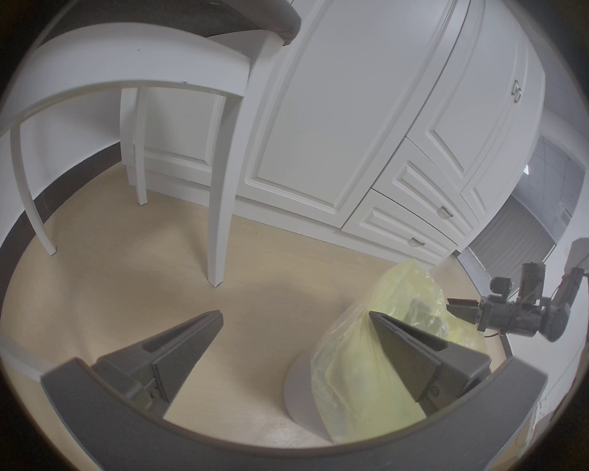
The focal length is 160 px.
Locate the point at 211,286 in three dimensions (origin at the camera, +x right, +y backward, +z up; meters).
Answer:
(-0.184, -0.321, -0.112)

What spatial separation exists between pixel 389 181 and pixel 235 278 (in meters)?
0.514

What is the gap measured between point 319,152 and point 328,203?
163 mm

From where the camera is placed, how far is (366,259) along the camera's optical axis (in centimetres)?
64.3

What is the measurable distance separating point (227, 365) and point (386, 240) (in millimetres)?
667

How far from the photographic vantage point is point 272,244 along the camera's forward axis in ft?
1.624

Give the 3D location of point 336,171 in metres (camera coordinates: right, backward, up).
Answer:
(0.118, -0.415, 0.179)

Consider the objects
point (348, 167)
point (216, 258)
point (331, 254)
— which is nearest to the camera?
point (216, 258)

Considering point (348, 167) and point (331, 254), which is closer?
point (348, 167)

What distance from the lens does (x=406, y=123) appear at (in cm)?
30.8

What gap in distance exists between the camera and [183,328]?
61mm

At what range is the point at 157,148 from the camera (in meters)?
0.328

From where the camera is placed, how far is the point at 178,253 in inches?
13.27

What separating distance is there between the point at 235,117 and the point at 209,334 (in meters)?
0.178

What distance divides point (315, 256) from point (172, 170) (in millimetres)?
532

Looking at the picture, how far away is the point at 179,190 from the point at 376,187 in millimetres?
625

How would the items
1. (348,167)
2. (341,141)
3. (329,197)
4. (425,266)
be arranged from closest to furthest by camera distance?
(341,141), (348,167), (329,197), (425,266)

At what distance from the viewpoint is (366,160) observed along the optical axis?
0.390 metres

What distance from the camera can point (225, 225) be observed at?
226mm

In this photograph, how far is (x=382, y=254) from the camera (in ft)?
2.220

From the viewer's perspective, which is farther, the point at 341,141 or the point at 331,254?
the point at 331,254

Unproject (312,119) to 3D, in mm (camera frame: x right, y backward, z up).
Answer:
(43, -323, 275)

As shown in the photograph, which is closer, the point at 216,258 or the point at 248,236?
the point at 216,258
